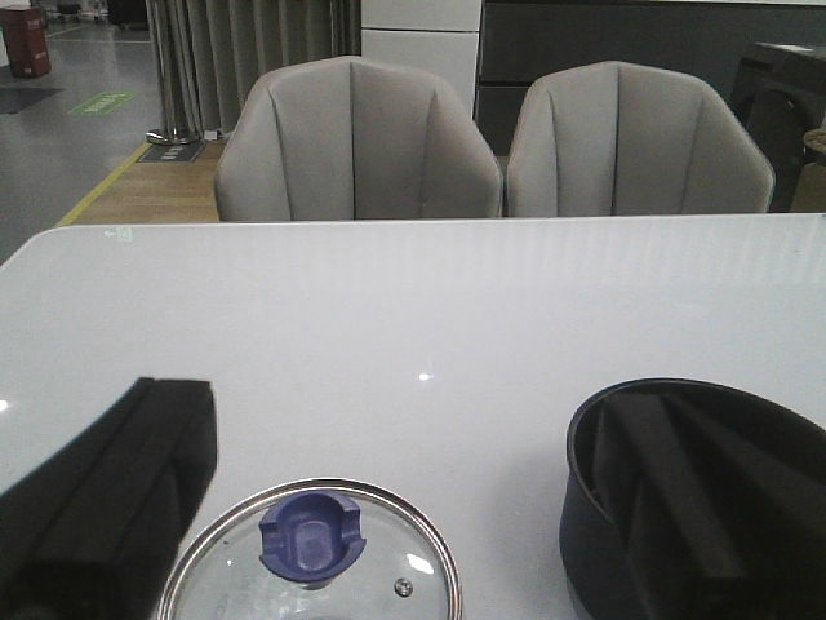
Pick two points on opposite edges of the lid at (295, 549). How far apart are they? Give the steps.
Real size ≈ 16.5 cm
Edges: (186, 549), (448, 549)
Apparent size = 448 − 186 = 262 px
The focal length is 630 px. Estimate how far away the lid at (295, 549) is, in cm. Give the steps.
Depth = focal length × real size ÷ apparent size = 630 × 16.5 ÷ 262 = 39.7 cm
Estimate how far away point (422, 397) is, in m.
0.548
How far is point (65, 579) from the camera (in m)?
0.066
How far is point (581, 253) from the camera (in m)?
0.823
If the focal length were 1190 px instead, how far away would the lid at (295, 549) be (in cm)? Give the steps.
Depth = focal length × real size ÷ apparent size = 1190 × 16.5 ÷ 262 = 74.9 cm
